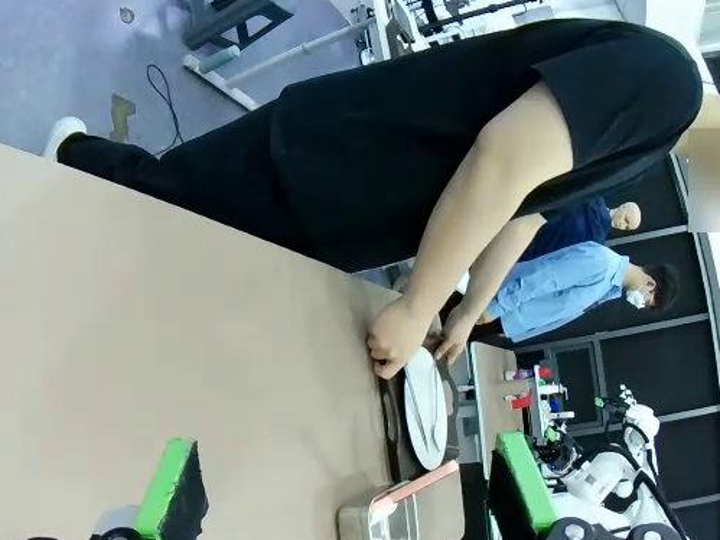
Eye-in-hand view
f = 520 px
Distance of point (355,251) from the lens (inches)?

32.4 inches

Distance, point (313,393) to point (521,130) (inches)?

17.0 inches

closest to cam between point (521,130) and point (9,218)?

point (9,218)

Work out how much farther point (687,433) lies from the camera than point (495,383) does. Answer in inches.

69.0 inches

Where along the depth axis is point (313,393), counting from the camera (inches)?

27.0 inches

